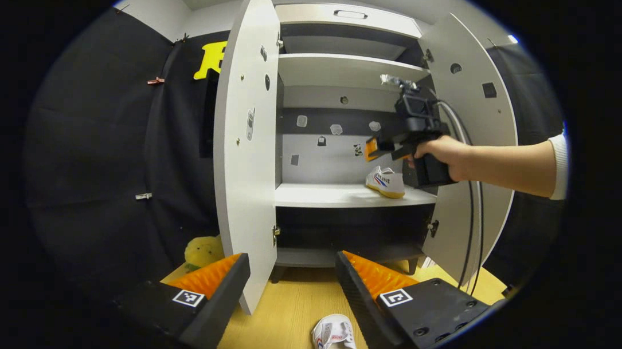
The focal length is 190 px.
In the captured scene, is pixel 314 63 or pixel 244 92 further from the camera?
pixel 314 63

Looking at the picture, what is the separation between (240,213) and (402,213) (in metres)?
0.638

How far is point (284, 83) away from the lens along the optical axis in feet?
2.049

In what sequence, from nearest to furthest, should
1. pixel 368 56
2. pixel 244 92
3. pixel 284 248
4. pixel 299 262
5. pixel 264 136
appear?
1. pixel 244 92
2. pixel 264 136
3. pixel 299 262
4. pixel 284 248
5. pixel 368 56

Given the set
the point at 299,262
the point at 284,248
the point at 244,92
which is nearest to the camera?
the point at 244,92

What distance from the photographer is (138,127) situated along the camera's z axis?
1.932 feet

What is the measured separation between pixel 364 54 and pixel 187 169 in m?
1.042

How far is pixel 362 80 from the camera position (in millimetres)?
568

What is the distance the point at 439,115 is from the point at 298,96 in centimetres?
51.1

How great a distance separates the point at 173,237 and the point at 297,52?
1.241 m

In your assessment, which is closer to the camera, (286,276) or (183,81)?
(286,276)

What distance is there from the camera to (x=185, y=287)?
0.074 meters

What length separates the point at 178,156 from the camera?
0.765m

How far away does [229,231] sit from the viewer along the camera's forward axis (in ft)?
0.610

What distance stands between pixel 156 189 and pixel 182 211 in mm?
203

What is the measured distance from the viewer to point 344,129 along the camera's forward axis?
26.75 inches

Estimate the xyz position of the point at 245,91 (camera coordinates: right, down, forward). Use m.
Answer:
(-0.090, -0.133, 0.221)

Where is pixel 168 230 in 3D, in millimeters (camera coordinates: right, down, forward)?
(-777, 373, 749)

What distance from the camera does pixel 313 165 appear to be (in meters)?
0.706

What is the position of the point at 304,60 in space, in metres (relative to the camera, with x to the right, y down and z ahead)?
(-0.011, -0.377, 0.438)

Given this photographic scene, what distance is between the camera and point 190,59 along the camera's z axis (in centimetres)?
70.6

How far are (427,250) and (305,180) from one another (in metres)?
0.532

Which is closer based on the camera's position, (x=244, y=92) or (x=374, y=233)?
(x=244, y=92)
